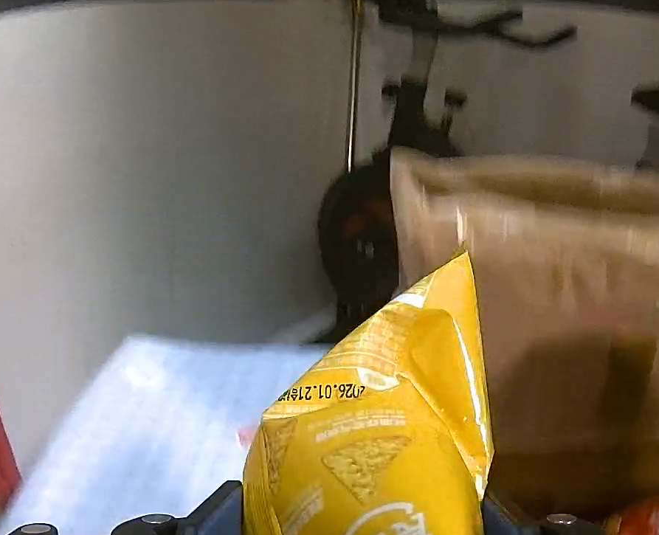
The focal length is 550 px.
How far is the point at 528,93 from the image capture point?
1318mm

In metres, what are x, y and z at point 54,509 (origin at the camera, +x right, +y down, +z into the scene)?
(-0.223, 0.182, 0.370)

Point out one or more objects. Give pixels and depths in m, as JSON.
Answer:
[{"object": "table", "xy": [164, 425], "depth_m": 0.472}, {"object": "yellow bag", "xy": [370, 462], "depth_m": 0.113}]

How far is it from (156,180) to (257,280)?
42.1 cm

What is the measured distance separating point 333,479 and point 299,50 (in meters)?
1.503

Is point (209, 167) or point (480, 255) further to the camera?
point (209, 167)

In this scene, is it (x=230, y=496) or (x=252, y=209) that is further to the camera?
(x=252, y=209)

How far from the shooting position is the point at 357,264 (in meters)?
1.495

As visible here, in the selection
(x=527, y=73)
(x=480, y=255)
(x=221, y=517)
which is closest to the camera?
(x=221, y=517)

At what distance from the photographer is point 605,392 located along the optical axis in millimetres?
265

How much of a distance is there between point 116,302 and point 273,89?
26.67 inches

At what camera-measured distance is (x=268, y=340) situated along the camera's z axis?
157.0 centimetres

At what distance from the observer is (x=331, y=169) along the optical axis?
5.356 ft

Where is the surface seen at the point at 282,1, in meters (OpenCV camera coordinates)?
(-0.134, -0.730, 1.383)

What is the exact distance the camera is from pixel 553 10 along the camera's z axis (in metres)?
1.194

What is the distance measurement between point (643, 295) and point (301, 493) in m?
0.212

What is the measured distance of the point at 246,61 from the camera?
4.386 ft

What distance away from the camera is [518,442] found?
28.1 centimetres
